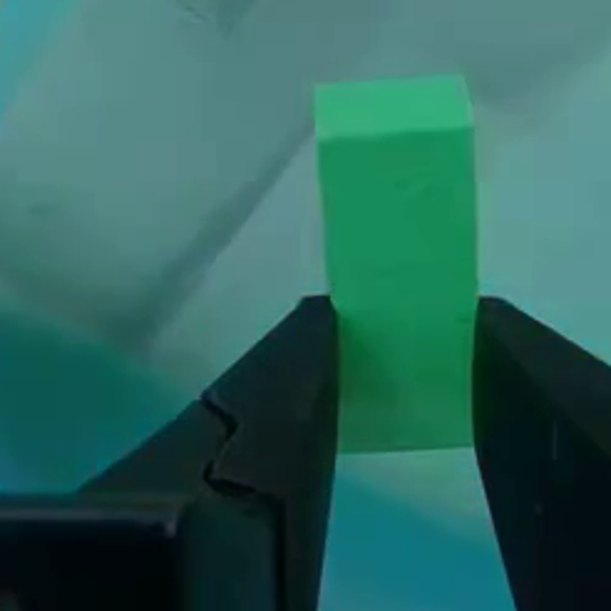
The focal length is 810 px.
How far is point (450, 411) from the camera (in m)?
0.10
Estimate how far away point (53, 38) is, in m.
0.17
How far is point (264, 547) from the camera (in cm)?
5.3
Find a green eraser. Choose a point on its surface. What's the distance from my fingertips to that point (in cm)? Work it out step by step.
Where the fingertips would meet: pixel (415, 339), depth ≈ 11.0 cm
Green eraser: pixel (393, 127), depth ≈ 9.3 cm
Ahead = object depth − fingertip depth = 9.3 − 11.0 = -1.7 cm
Right of the fingertips ≈ -0.4 cm
Down from the fingertips ≈ -2.7 cm
Straight-line distance = √(ahead² + right² + down²) = √((-1.7)² + (-0.4)² + (-2.7)²) = 3.2 cm
